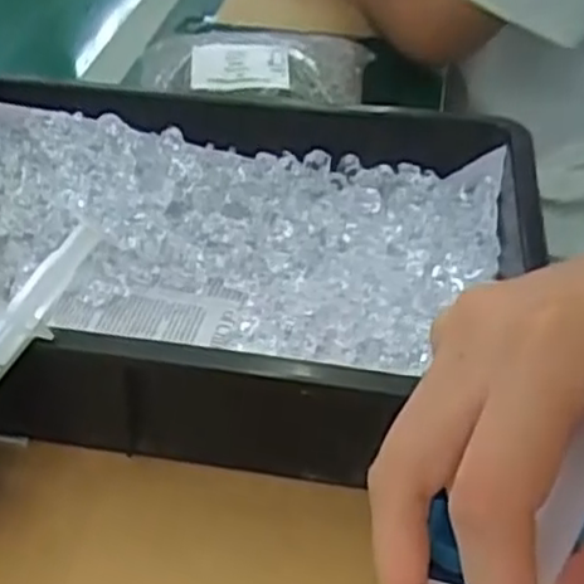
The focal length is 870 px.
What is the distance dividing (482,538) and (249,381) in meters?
0.235

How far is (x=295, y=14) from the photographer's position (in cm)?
122.7

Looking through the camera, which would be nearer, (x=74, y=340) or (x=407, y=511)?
(x=407, y=511)

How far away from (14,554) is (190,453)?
10.4 cm

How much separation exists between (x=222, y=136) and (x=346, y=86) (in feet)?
0.582

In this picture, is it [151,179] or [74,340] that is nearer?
[74,340]

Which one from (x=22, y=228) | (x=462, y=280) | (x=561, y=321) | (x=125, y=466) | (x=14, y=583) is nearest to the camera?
(x=561, y=321)

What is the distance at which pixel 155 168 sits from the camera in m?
0.625

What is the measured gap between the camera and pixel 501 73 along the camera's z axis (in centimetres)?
82.3

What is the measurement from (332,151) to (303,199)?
0.040 meters

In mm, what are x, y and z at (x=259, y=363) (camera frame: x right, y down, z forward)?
(-15, 33, 408)

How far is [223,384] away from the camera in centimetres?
41.1

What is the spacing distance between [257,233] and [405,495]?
0.406 metres

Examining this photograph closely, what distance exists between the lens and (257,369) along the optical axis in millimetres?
405

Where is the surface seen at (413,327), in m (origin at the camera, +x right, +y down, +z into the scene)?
(0.066, 0.020, 0.486)

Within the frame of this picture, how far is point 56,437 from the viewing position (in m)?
0.473

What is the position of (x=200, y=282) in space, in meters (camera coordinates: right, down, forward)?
(-0.062, -0.006, 0.591)

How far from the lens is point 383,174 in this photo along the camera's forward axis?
61.6cm

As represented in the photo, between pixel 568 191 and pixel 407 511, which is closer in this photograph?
pixel 407 511

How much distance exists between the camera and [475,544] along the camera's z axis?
0.181m

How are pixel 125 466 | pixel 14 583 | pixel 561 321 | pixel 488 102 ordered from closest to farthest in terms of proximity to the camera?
pixel 561 321 → pixel 14 583 → pixel 125 466 → pixel 488 102

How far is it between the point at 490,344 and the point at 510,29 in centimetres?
64.7

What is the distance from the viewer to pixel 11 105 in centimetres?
64.7
